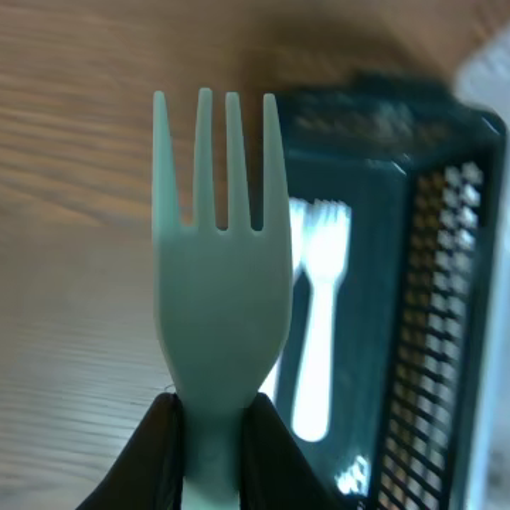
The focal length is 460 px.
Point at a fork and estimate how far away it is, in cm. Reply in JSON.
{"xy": [326, 248], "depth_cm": 31.4}
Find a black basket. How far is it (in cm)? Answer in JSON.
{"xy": [394, 150], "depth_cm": 30.0}
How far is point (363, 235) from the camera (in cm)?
31.6
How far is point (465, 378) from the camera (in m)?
0.24
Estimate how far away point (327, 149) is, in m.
0.31
